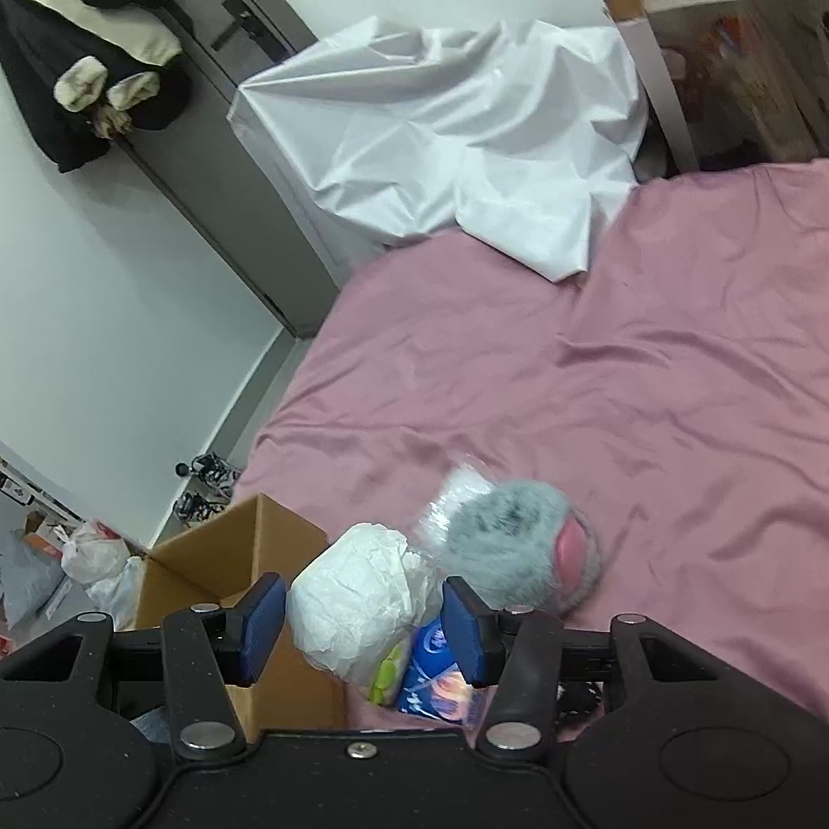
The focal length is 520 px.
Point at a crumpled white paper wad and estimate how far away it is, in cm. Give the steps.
Pixel: (355, 608)
Opposite edges: (309, 663), (420, 552)
Span in the image = sqrt((420 - 309)**2 + (663 - 552)**2) = 157 px
Real span ~ 4.1 cm
Distance from the camera = focal length * real span / span in the image = 520 * 4.1 / 157 = 13.6 cm
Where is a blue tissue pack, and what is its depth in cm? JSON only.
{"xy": [435, 670], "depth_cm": 29.4}
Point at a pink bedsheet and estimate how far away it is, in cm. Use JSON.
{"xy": [697, 384], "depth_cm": 30.6}
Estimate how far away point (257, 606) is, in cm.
11.1
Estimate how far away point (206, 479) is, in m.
1.37
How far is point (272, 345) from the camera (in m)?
1.75
